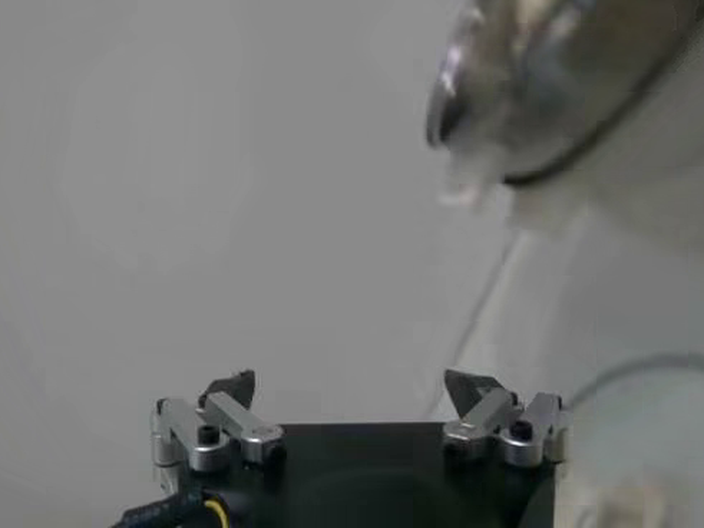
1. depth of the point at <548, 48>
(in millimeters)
252 mm
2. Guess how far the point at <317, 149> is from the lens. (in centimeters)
66.7 cm
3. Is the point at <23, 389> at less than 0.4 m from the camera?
No
